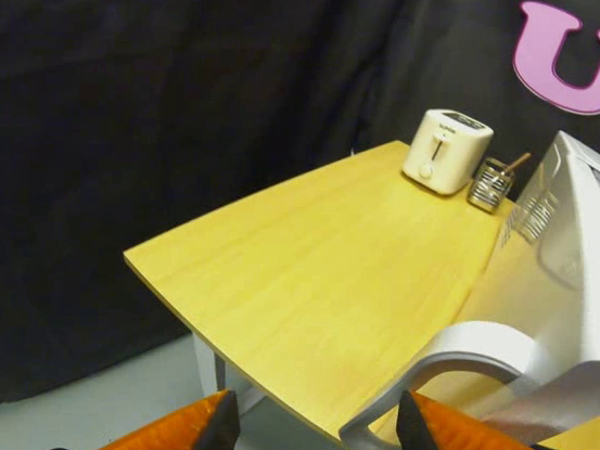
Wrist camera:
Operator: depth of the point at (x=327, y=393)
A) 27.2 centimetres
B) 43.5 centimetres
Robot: A)
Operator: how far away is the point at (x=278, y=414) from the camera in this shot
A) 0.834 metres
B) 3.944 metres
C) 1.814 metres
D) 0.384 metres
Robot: A)
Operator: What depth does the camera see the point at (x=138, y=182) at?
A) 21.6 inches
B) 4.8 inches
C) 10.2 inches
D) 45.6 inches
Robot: A)
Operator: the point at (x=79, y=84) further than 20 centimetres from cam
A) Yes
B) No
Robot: A)
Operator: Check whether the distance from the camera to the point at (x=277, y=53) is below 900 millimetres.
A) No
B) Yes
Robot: B)
